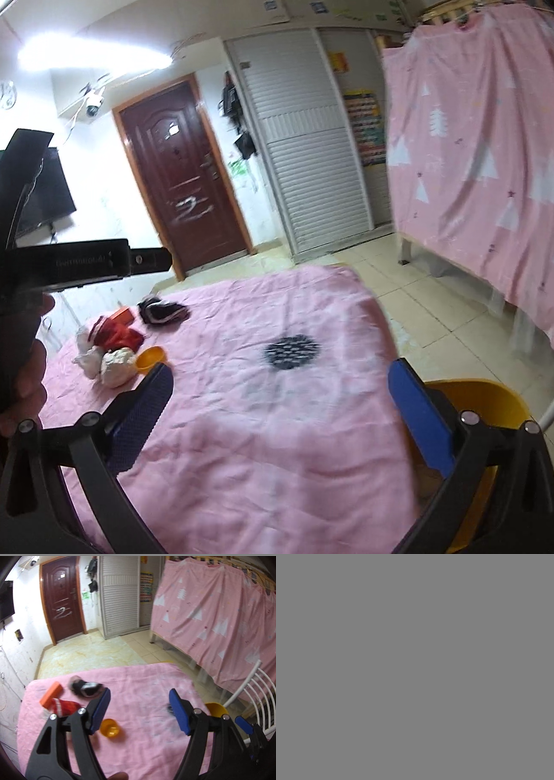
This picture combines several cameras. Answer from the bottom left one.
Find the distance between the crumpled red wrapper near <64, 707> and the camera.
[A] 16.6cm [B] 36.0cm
[A]
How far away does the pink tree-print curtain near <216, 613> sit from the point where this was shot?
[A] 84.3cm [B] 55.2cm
[A]
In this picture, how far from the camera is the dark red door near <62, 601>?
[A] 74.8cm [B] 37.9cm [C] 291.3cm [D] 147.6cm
[D]
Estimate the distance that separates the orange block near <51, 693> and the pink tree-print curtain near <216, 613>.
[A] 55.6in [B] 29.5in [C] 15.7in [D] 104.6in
[A]
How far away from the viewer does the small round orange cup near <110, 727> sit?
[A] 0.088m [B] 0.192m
[B]
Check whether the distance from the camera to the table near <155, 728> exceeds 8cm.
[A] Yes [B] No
[A]
